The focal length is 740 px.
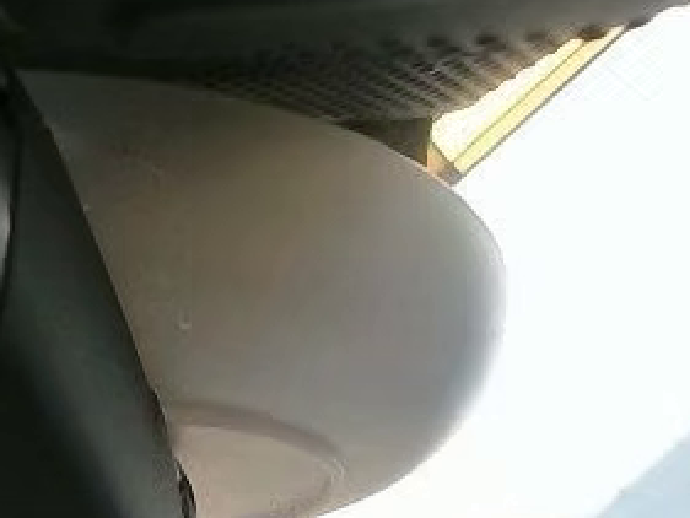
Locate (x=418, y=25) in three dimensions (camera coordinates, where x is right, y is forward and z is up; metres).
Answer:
(0.005, 0.059, 0.016)

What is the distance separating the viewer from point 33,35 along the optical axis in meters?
0.049

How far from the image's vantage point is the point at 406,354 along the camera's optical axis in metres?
0.110

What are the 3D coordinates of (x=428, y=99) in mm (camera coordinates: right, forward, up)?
(8, 82, 15)

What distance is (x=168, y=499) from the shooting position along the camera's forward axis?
7.9cm

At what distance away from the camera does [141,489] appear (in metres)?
0.069

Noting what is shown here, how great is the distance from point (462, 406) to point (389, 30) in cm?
7.1

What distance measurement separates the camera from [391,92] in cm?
7.7

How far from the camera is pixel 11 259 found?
2.00 inches

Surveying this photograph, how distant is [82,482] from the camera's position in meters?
0.060

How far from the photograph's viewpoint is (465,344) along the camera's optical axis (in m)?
0.114

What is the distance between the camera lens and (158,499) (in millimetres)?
75

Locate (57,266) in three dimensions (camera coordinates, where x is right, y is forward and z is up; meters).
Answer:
(-0.023, 0.058, 0.000)
